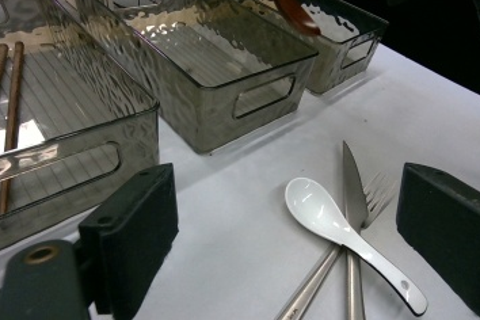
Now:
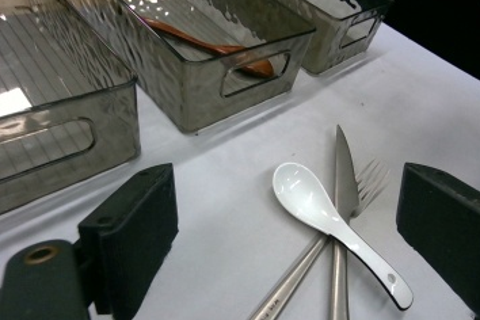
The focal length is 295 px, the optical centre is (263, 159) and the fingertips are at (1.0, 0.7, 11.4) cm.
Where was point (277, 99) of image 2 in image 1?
[284, 119]
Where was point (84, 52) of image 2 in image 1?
[107, 82]
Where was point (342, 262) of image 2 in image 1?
[356, 271]
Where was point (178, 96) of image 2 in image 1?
[193, 120]
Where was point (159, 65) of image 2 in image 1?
[175, 92]
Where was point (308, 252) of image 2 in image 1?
[323, 262]
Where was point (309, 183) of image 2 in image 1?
[320, 197]
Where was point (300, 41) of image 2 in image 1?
[304, 64]
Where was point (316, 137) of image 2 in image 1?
[323, 153]
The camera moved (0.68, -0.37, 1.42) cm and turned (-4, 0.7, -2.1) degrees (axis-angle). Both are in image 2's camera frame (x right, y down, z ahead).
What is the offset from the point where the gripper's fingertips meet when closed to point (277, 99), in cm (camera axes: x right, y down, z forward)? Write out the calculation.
Same point in image 1: (284, 119)
Lens distortion: small
With the camera's turn undone = (284, 119) rotated by (4, -0.7, 2.1) degrees = (282, 99)
Disparity in x = 282 − 277 = 5 px, too small to triangulate
Estimated depth ≈ 33.0 cm
Right of the camera = (x − centre x) × depth / focal length = (277 − 263) × 33.0 / 295 = 1.6 cm
Down from the camera = (y − centre y) × depth / focal length = (99 − 159) × 33.0 / 295 = -6.7 cm
Offset = (right, down, depth) − fingertips = (1.6, -6.7, 33.0) − (1.0, 0.7, 11.4) = (0.6, -7.4, 21.6) cm
Between the fingers? no
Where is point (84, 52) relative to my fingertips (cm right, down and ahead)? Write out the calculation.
Same point in image 1: (107, 82)
Lens distortion: small
With the camera's turn undone = (107, 82) rotated by (4, -0.7, 2.1) degrees = (102, 53)
Disparity in x = 102 − 84 = 18 px
Pixels from centre = 102 − 263 = -161 px
Depth = (focal length × move right − pixels from centre × move ahead) / disparity = (295 × 0.68 − (-161) × 1.42) / 18 = (200.6 − (-228.62)) / 18 = 429.22 / 18 = 23.8 cm
Right of the camera ≈ -14.6 cm
Down from the camera ≈ -8.8 cm
Offset = (right, down, depth) − fingertips = (-14.6, -8.8, 23.8) − (1.0, 0.7, 11.4) = (-15.6, -9.5, 12.4) cm
Between the fingers? no
